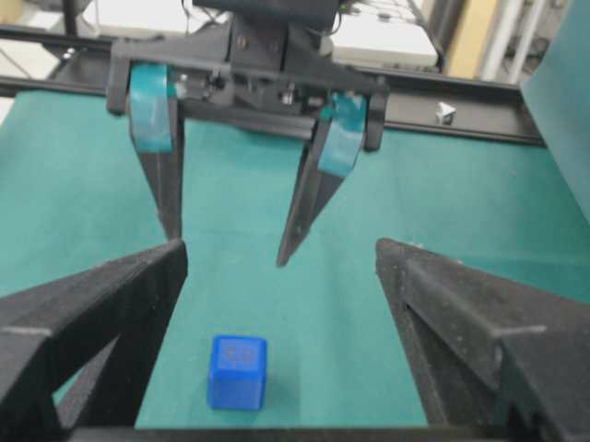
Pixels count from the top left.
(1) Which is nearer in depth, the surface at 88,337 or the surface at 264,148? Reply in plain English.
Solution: The surface at 88,337, it seems.
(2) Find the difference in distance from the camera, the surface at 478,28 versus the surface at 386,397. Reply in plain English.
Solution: 1.611 m farther.
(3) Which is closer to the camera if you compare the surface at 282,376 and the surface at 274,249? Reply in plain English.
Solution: The surface at 282,376 is closer to the camera.
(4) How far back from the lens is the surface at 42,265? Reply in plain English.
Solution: I'd say 0.520 m.
